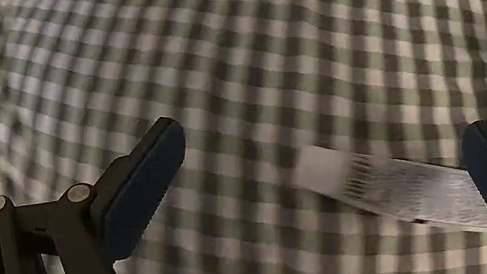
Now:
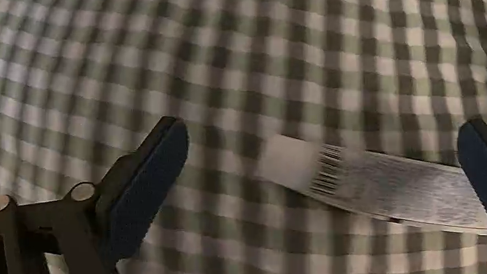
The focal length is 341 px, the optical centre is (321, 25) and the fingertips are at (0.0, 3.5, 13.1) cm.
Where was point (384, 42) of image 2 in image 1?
[405, 58]
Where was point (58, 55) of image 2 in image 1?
[94, 74]
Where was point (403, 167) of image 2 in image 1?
[426, 173]
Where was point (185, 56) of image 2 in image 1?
[221, 75]
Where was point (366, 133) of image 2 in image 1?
[392, 142]
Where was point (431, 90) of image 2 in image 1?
[449, 102]
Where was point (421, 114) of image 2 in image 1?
[440, 124]
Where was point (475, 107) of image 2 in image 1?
out of view
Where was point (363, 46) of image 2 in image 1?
[387, 63]
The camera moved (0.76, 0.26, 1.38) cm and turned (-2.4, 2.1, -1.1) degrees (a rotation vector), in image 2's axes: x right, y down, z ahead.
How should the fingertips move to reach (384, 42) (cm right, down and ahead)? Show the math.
In image 1: (405, 58)
Lens distortion: small
Corrected for the turn = (405, 58) rotated by (2.4, -2.1, 1.1) degrees = (391, 45)
Disparity in x = 391 − 384 = 7 px, too small to triangulate
Depth ≈ 18.1 cm
Right of the camera = (x − centre x) × depth / focal length = (384 − 321) × 18.1 / 341 = 3.3 cm
Down from the camera = (y − centre y) × depth / focal length = (42 − 25) × 18.1 / 341 = 0.9 cm
From the fingertips = (right, down, depth) − fingertips = (3.3, 0.9, 18.1) − (0.0, 3.5, 13.1) = (3.3, -2.6, 5.0) cm
Is that point where the fingertips would close? no
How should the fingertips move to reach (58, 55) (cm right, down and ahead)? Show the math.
In image 1: (94, 74)
Lens distortion: too large to triangulate
Depth ≈ 14.5 cm
Right of the camera ≈ -14.4 cm
Down from the camera ≈ 1.6 cm
From the fingertips = (right, down, depth) − fingertips = (-14.4, 1.6, 14.5) − (0.0, 3.5, 13.1) = (-14.4, -1.9, 1.4) cm
Is that point where the fingertips would close? no
